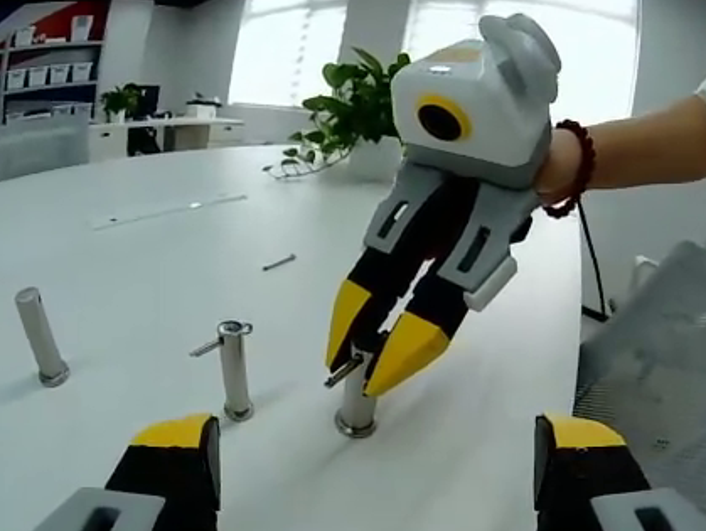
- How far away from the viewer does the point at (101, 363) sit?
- Its depth is about 202 millimetres.
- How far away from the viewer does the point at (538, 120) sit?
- Its depth is about 144 millimetres.
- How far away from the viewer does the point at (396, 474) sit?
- Its depth is about 170 millimetres.
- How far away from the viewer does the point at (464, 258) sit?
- Its depth is about 167 millimetres.
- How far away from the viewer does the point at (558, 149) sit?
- Its depth is about 182 millimetres.
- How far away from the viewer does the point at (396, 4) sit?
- Its depth is about 2313 millimetres.
